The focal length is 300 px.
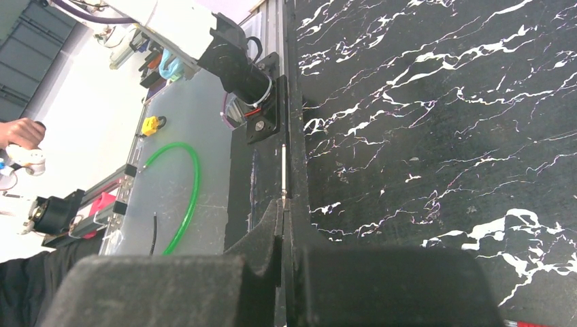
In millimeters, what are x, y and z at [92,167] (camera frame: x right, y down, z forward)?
(-1214, 4, 1810)

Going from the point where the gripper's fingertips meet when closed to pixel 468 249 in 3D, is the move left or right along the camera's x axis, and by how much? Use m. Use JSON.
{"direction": "right", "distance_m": 0.157}

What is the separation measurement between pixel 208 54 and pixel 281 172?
204mm

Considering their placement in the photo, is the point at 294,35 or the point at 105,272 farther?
the point at 294,35

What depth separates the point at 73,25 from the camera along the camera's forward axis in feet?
7.362

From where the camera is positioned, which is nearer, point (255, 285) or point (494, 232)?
point (255, 285)

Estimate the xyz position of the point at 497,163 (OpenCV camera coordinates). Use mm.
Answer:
(189, -2, 265)

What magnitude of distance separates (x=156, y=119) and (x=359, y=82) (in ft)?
1.983

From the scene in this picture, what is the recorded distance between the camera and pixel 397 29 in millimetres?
409

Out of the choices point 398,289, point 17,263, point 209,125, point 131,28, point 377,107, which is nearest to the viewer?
point 398,289

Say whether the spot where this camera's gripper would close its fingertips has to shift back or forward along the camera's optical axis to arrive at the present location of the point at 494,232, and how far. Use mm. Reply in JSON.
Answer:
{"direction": "forward", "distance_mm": 97}

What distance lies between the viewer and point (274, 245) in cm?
8.5

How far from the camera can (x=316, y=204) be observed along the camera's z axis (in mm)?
375

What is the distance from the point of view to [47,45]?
6.863 ft

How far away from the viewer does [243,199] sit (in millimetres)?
464

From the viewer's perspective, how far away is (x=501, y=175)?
26.0cm

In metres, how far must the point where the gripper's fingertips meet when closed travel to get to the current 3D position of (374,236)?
0.193

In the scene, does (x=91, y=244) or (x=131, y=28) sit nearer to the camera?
(x=91, y=244)

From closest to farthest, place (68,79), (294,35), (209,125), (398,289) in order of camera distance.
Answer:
(398,289) → (294,35) → (209,125) → (68,79)

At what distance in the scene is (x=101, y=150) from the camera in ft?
6.144

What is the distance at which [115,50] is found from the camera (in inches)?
51.17

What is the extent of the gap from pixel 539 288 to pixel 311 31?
488 mm

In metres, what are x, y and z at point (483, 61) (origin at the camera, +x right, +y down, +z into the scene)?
(0.208, -0.112, 0.313)

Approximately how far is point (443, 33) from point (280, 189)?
0.951 ft

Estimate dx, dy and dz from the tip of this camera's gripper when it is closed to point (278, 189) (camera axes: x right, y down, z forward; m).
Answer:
(-0.013, 0.014, 0.281)

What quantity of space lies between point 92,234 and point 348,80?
0.835 m

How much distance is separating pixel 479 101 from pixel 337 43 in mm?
254
